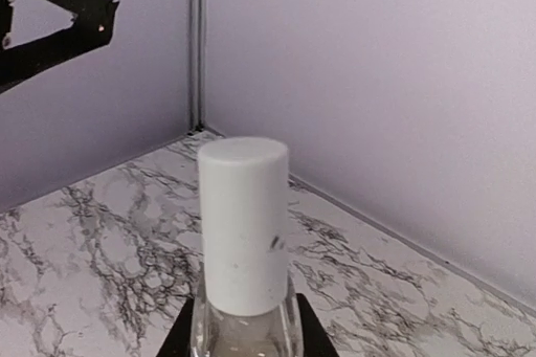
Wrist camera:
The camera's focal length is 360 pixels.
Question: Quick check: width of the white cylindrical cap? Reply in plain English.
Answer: It measures about 0.6 inches.

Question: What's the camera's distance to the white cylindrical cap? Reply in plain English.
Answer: Estimated at 2.3 inches.

